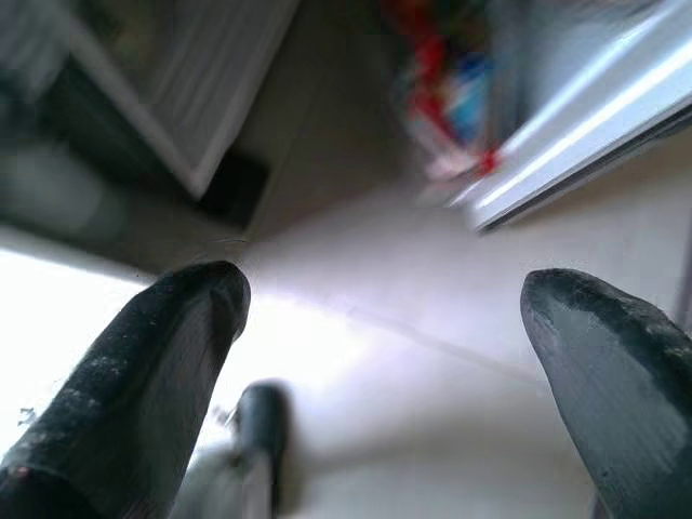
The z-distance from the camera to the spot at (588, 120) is 38 cm.
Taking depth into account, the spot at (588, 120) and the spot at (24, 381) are 80 cm apart.
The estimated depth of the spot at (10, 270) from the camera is 67 cm.
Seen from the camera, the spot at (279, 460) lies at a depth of 64 cm.
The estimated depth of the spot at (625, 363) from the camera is 7 cm.
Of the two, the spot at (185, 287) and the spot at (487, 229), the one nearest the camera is the spot at (185, 287).
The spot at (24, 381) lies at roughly 65 cm from the camera.
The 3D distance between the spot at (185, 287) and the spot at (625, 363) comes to 7 cm.
